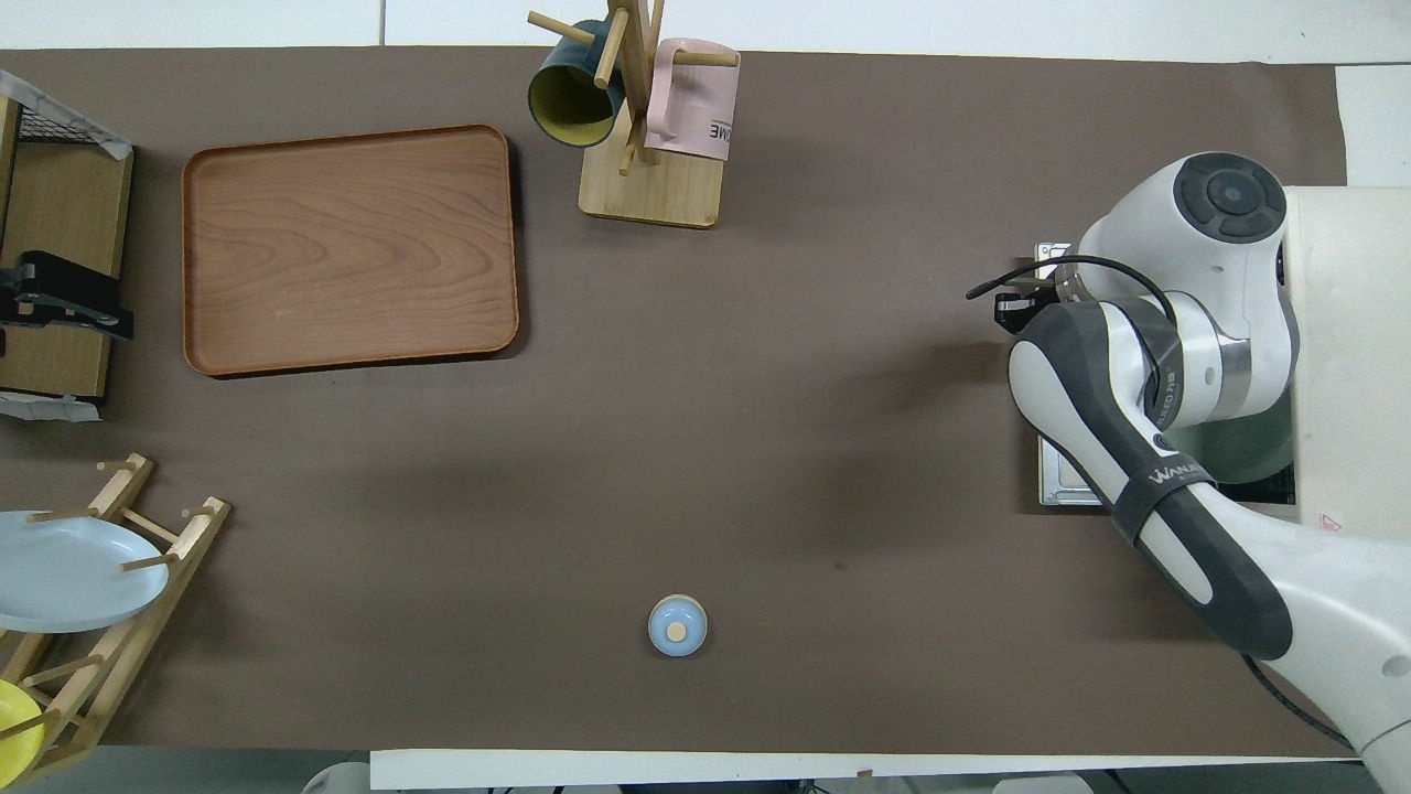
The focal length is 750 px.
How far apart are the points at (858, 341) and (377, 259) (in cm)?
55.5
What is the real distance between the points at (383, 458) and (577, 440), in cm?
21.8
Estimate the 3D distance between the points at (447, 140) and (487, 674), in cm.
60.8
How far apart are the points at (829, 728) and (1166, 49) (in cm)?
88.0
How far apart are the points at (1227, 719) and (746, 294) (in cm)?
70.4
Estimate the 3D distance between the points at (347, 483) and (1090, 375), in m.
0.747
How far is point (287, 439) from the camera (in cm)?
84.3
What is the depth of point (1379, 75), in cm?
88.7
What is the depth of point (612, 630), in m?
0.831
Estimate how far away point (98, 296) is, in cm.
48.8
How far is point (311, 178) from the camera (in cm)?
87.1
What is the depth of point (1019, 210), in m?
0.876
